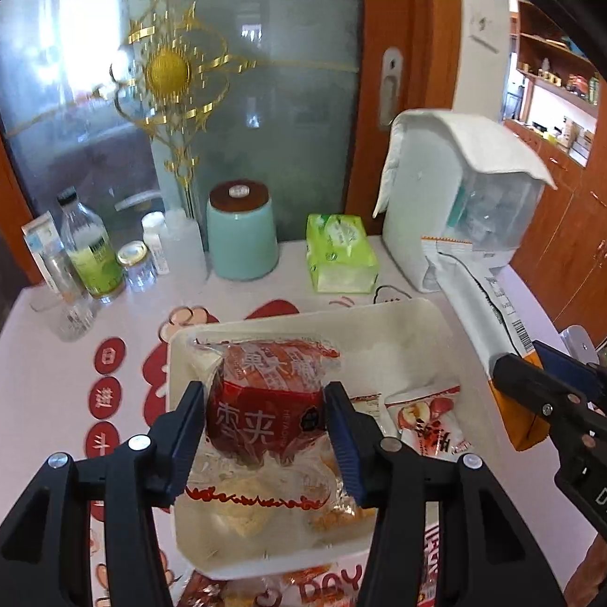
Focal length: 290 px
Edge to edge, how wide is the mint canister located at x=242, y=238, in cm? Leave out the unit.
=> 10.0
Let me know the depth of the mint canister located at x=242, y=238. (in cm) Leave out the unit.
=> 39.6
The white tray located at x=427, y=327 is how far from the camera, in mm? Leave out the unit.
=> 319
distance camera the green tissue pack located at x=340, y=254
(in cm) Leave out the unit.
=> 39.6
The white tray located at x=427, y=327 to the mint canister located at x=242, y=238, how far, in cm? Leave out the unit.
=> 27.7
